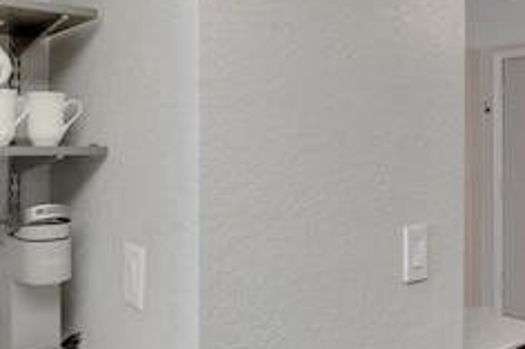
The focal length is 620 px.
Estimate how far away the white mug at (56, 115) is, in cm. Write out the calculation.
Opposite edges: (21, 116), (81, 116)
Physical size ≈ 12.5 cm
Size in pixels = 81 - 21 = 60 px
Depth = focal length * physical size / size in pixels = 620 * 12.5 / 60 = 129.2 cm
